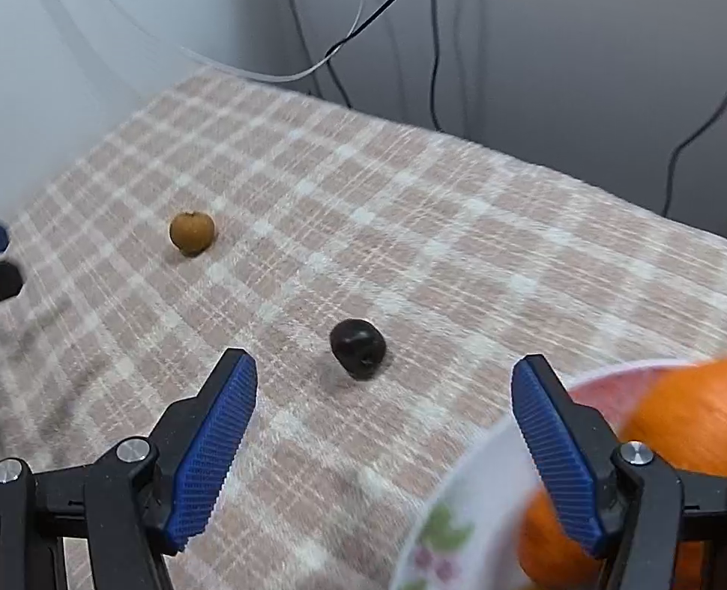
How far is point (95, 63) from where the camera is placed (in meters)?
0.352

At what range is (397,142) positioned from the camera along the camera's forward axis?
0.957 ft

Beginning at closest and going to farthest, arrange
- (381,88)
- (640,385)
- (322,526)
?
1. (640,385)
2. (322,526)
3. (381,88)

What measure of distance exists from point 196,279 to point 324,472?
0.137 m

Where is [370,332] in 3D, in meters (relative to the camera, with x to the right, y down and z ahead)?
(0.003, 0.016, 0.196)

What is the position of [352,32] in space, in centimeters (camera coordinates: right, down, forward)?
(-1.4, -29.1, 45.5)

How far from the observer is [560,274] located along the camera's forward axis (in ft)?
0.699

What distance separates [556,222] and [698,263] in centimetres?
8.4

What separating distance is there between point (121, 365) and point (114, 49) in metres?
0.325

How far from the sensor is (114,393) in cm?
22.2

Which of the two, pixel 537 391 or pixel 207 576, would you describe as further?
pixel 207 576

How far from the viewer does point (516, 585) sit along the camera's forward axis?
0.438 feet

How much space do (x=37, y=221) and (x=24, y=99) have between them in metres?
0.116

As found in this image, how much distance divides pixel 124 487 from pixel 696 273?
0.250m

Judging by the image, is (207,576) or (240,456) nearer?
(207,576)

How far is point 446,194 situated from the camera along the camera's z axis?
258 millimetres

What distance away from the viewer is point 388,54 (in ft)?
1.503

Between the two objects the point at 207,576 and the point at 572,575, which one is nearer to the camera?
the point at 572,575

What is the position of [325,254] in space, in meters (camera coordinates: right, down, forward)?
(-0.021, -0.022, 0.250)

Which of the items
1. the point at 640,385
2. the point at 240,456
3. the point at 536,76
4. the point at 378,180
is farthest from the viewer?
the point at 536,76

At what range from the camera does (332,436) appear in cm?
19.3

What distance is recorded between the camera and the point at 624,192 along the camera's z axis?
386 millimetres

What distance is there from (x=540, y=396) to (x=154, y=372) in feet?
0.657
